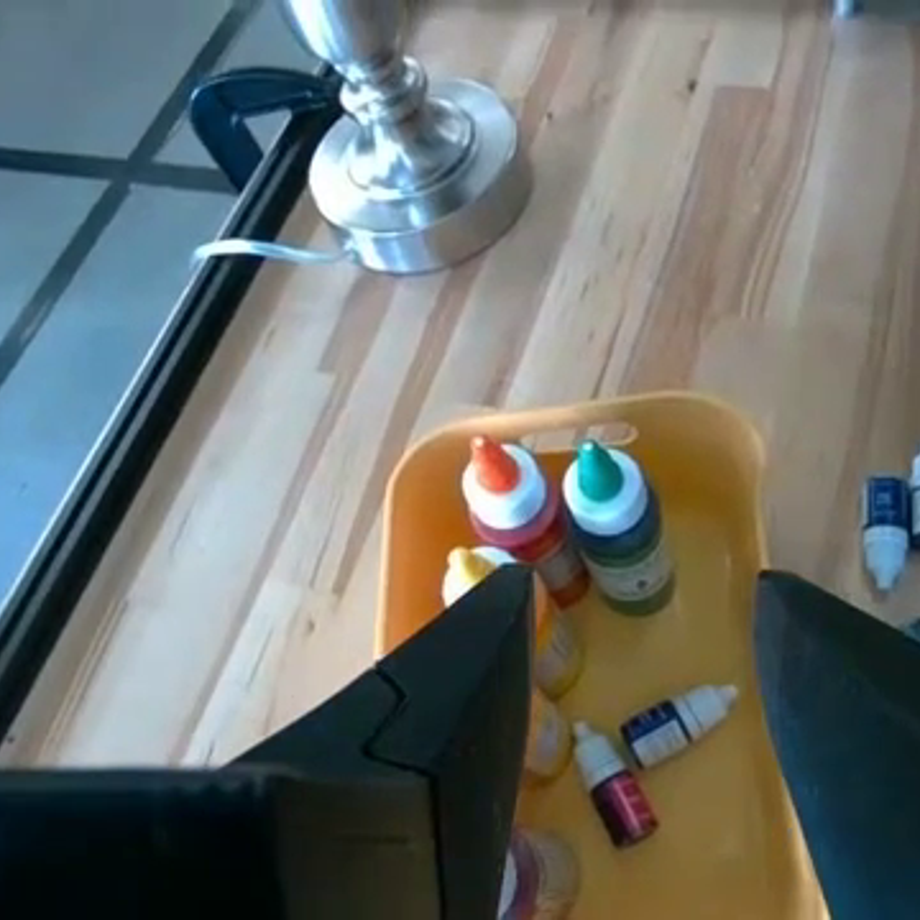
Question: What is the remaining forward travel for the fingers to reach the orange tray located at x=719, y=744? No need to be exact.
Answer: Projected onto the approach axis, the distance from the fingertips to the orange tray located at x=719, y=744 comes to 18 cm.

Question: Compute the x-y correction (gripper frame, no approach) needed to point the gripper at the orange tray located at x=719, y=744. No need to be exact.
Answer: Aligning the claw with the orange tray located at x=719, y=744 in the tool frame takes 4 cm right and 16 cm down.

